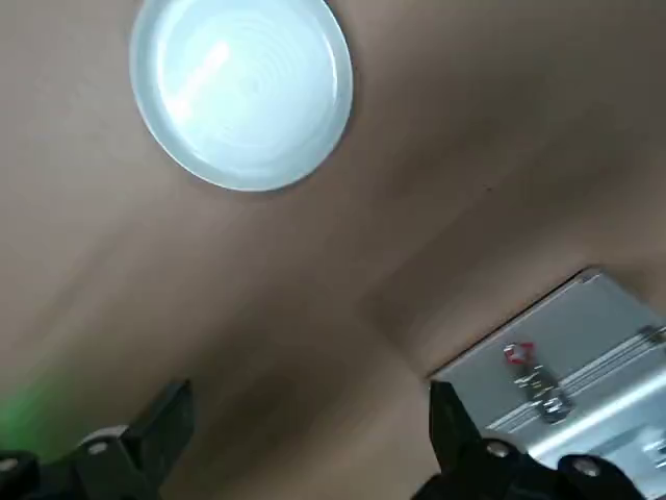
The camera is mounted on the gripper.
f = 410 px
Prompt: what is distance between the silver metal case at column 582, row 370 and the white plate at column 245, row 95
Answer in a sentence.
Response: The distance separating the silver metal case at column 582, row 370 and the white plate at column 245, row 95 is roughly 16.0 inches.

